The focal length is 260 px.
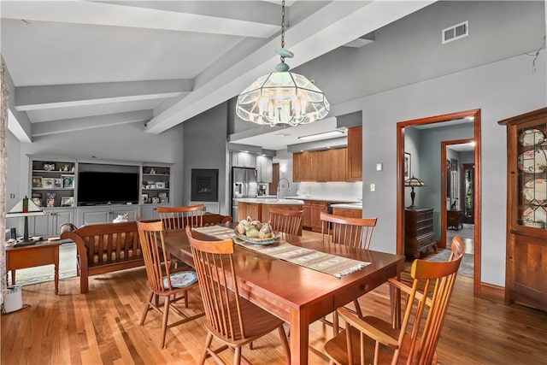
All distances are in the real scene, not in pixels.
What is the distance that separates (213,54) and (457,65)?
322cm

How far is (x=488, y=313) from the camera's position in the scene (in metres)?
2.58

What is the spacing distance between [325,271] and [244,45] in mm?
3060

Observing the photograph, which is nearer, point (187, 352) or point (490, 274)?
point (187, 352)

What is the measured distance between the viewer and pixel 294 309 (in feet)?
3.78

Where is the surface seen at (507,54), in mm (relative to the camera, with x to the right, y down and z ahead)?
(2569, -1409, 2906)

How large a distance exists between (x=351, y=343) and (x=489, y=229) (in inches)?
107

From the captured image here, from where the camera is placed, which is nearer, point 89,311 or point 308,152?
point 89,311

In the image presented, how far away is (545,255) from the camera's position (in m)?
2.43

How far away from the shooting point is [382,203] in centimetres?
390

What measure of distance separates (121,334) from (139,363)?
0.48 metres

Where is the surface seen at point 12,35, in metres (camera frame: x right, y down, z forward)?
(-2.45, -1.38, 2.48)

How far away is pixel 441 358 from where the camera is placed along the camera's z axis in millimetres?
1923

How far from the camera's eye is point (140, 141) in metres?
7.29

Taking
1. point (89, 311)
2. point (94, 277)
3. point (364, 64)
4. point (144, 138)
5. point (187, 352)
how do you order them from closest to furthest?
point (187, 352)
point (89, 311)
point (94, 277)
point (364, 64)
point (144, 138)

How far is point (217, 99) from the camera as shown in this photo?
4488 mm

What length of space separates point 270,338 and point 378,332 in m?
1.41

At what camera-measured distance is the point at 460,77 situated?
3.21m

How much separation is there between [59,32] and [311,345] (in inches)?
145

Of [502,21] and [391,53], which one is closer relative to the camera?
[502,21]

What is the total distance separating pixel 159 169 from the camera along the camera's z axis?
766 centimetres

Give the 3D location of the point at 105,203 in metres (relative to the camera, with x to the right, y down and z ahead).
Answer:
(-4.16, 0.53, 6.55)

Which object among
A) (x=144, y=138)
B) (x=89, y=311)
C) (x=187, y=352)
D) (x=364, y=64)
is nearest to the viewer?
(x=187, y=352)
